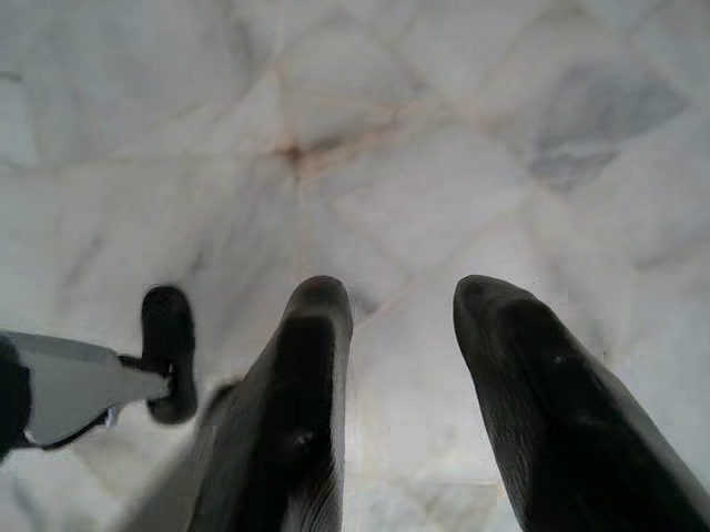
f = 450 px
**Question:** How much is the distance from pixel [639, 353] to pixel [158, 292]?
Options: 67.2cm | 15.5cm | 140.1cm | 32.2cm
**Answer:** 67.2cm

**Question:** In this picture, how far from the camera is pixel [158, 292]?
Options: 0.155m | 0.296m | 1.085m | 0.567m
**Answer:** 0.567m

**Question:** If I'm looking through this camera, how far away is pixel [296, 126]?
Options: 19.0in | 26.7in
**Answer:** 26.7in

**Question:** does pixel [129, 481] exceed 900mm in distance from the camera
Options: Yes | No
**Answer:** No

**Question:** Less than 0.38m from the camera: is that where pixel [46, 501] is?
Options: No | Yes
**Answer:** No

